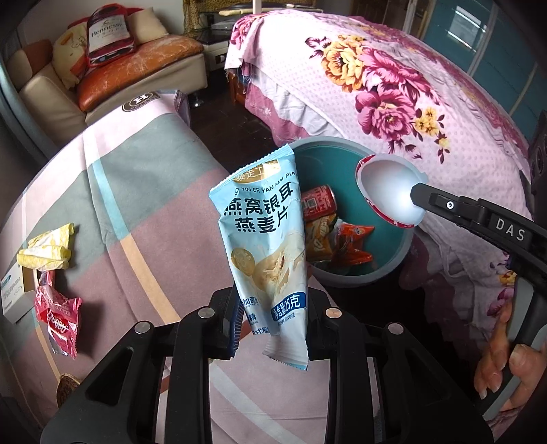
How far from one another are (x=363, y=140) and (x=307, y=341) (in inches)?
16.96

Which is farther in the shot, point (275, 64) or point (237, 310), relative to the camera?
point (275, 64)

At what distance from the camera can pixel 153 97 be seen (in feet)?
0.965

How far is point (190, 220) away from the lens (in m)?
0.192

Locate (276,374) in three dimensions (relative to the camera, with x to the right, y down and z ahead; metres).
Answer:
(0.007, 0.122, 0.136)

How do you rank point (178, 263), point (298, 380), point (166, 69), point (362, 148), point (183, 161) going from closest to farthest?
point (298, 380) → point (178, 263) → point (183, 161) → point (362, 148) → point (166, 69)

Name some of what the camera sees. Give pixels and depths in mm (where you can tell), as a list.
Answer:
- teal bin [383, 242]: 330 mm
- sofa [113, 68]
- yellow wrapper [47, 249]
- red wrapper [57, 317]
- white box [10, 293]
- checked tablecloth [143, 212]: 194 mm

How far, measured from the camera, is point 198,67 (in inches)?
31.19

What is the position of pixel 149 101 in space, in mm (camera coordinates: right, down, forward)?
(-208, -213, 285)

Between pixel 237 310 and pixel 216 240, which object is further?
pixel 216 240

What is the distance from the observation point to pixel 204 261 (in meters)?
0.176

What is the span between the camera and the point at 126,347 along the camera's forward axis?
53mm

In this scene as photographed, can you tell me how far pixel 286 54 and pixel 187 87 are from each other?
0.706 metres

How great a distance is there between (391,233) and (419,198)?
19.8 centimetres

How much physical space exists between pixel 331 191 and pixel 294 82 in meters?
0.293

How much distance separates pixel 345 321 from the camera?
0.236 feet

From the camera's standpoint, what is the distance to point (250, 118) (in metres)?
0.985

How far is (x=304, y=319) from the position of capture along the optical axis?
0.071m
